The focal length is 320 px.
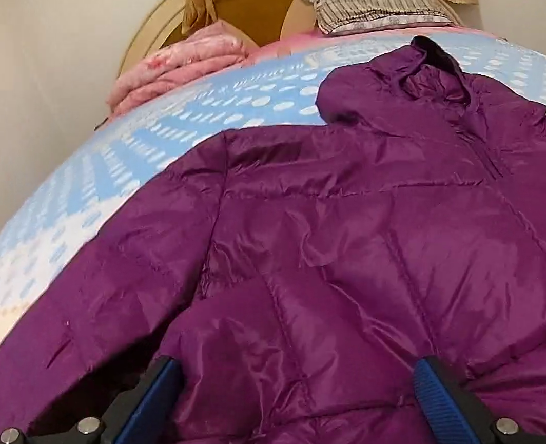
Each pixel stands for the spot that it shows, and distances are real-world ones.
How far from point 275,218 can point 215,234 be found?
33mm

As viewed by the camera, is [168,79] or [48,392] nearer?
[48,392]

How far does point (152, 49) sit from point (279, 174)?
166.3 centimetres

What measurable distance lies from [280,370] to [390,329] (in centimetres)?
4.4

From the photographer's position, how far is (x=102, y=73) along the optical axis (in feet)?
4.996

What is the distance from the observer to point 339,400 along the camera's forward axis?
86mm

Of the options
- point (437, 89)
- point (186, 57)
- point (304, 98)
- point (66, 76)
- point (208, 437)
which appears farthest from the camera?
point (66, 76)

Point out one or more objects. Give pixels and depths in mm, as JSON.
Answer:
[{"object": "bed", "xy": [97, 164], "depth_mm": 581}, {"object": "headboard", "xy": [240, 4], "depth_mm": 1260}]

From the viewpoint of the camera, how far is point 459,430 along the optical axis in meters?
0.057

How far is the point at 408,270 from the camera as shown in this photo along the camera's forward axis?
12.1 cm

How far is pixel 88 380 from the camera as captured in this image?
0.346 feet

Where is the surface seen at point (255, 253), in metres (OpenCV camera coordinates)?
(-0.008, 0.015, 0.153)

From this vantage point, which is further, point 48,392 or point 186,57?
point 186,57

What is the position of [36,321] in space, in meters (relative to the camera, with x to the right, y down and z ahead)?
(-0.155, 0.056, 0.153)

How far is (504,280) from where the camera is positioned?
0.101 meters

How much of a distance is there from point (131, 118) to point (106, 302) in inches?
35.85

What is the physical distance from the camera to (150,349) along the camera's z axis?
12.1 cm

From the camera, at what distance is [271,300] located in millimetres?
119
